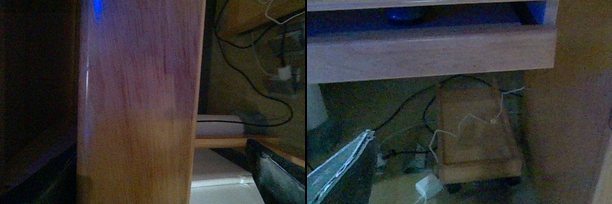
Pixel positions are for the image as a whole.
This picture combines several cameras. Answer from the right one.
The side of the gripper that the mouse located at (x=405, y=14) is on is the left.
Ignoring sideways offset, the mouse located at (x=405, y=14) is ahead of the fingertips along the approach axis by 25.7 cm.
